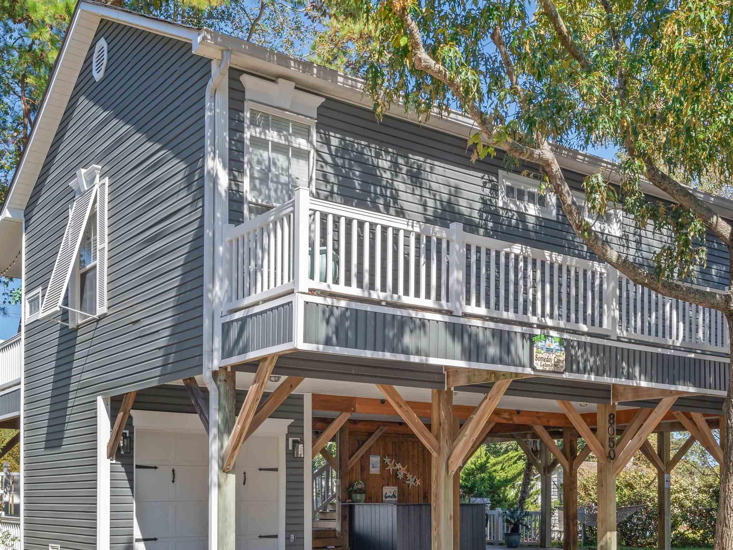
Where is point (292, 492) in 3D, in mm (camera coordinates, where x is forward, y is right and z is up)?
(13791, -1046, -3077)

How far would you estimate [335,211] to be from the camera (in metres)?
9.16

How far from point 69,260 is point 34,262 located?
2583 mm

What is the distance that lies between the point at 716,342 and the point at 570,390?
6.89ft

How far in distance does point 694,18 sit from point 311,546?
884 centimetres

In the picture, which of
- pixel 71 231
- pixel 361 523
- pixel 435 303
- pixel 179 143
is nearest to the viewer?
pixel 435 303

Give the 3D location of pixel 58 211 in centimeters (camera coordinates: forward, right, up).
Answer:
(1531, -472, 97)

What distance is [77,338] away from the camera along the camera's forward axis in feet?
46.4

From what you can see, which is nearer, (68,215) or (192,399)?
(192,399)

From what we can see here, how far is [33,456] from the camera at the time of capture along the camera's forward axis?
15.4 m

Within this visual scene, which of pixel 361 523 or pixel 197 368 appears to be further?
pixel 361 523

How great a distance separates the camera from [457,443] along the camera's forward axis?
36.0 ft

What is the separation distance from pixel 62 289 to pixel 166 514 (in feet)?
11.7

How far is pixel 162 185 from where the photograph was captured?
39.5ft

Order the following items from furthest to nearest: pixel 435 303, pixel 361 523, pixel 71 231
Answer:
pixel 361 523
pixel 71 231
pixel 435 303

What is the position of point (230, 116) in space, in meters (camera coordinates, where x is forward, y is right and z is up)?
(11.01, -1.51, 1.77)

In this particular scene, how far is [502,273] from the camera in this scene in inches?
410

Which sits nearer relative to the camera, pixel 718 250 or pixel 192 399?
pixel 192 399

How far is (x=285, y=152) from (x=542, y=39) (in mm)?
3212

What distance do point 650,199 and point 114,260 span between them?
27.3ft

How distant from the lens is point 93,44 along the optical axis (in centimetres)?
1450

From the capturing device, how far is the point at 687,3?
9258mm

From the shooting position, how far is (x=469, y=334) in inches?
397
